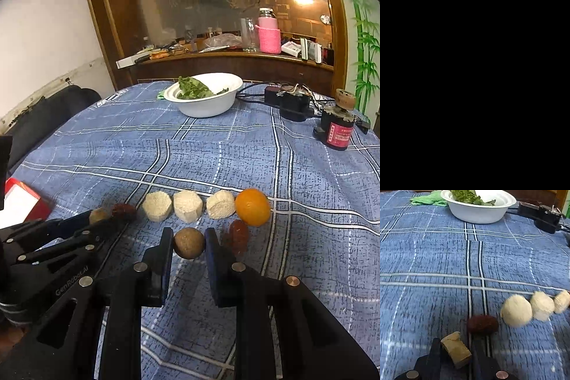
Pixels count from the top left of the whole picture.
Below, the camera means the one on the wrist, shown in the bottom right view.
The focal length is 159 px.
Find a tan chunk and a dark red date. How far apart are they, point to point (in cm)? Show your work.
Tan chunk: at (456, 349), depth ~ 10.6 cm
Dark red date: at (482, 324), depth ~ 12.6 cm
Gap across the image ~ 2.6 cm
Depth gap = 12.6 - 10.6 = 2.0 cm
Straight-line distance = sqrt(gap across the image**2 + depth gap**2) = sqrt(2.6**2 + 2.0**2) = 3.3 cm
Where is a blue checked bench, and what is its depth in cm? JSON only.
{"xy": [401, 255], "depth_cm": 19.7}
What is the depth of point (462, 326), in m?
0.138
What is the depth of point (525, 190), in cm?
47.2
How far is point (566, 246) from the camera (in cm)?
25.8
